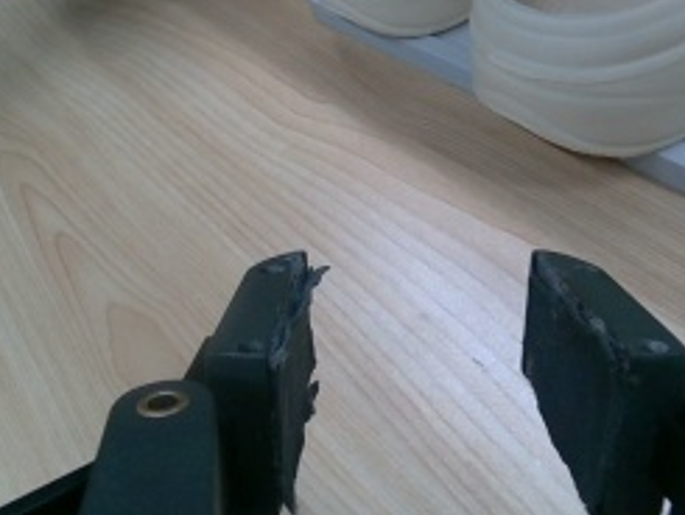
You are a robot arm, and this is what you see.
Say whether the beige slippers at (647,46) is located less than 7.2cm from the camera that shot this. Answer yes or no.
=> No.
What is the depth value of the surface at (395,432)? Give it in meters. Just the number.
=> 0.188
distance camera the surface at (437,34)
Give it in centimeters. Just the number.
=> 27.0
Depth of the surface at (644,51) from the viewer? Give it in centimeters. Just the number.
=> 17.0
